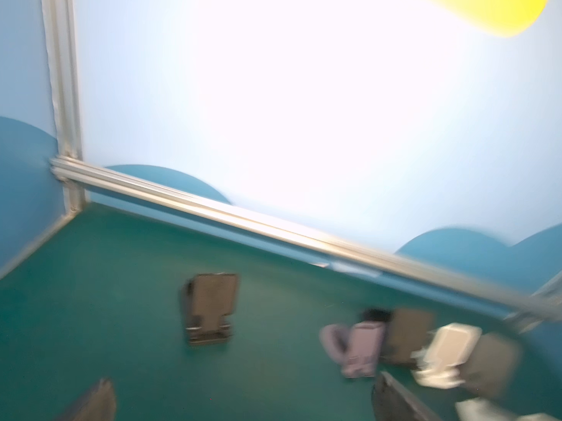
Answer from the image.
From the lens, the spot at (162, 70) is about 46.0 cm away.
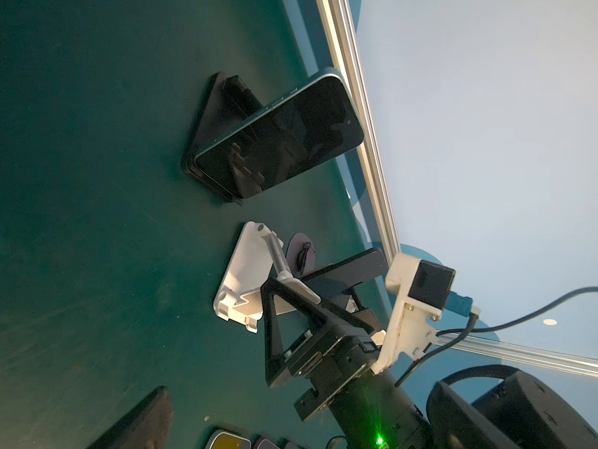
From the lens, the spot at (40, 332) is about 16.5 cm away.
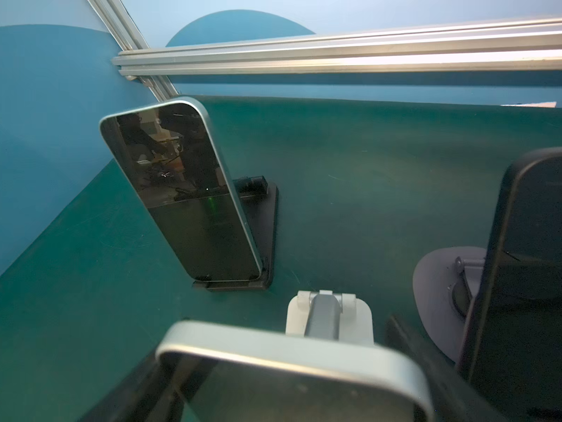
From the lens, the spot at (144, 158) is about 15.1 cm away.
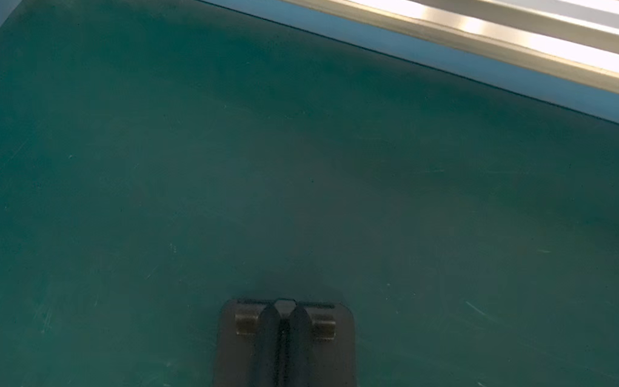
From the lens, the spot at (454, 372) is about 21.4 cm away.
